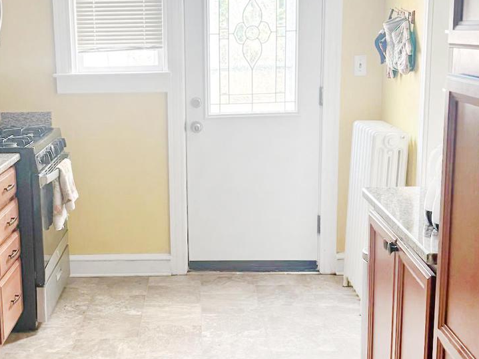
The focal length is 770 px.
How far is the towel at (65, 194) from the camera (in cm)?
411.4
